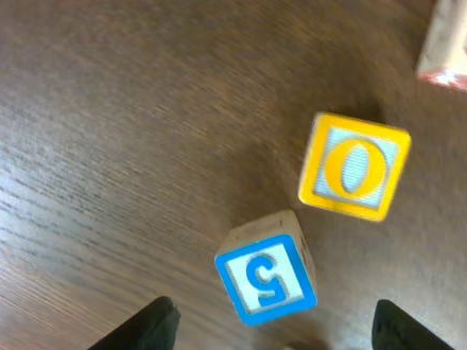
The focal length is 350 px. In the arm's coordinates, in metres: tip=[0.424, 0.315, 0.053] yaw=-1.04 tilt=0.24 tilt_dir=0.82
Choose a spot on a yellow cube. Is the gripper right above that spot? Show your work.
Yellow cube: at (358, 149)
Going straight down, the gripper lands at: (277, 272)
Error right in the picture ≈ 0.026 m
Error up in the picture ≈ 0.044 m
Picture right, in the arm's axes = (cos(yaw), sin(yaw)) = (cos(-1.04), sin(-1.04)) = (0.506, -0.862)
Picture up, in the arm's axes = (-sin(yaw), cos(yaw)) = (0.862, 0.506)
Move = error right × picture right + error up × picture up = 0.026 × (0.506, -0.862) + 0.044 × (0.862, 0.506) = (0.051, 0.000) m
Target = tip + move = (0.424, 0.315) + (0.051, 0.000) = (0.475, 0.315) m
Length of the move = √(0.051² + 0.000²) = 0.051 m
Lined up (within 0.02 m)? 0.051 ≥ 0.02, so no
